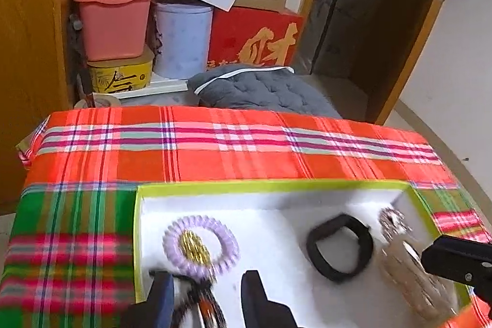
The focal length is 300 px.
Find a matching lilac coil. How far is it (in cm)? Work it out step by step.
Location: (230, 251)
Endpoints: (185, 216), (215, 276)
Apparent size = √((215 − 185)² + (276 − 216)²) = 67 px
Real size ≈ 5.2 cm
Distance = focal length × real size / apparent size = 300 × 5.2 / 67 = 23.3 cm
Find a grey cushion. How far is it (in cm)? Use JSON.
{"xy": [241, 86], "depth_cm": 82.8}
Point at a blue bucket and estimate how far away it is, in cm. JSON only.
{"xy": [182, 23], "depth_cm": 78.6}
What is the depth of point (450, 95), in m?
1.296
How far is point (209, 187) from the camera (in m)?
0.229
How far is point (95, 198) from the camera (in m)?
0.238
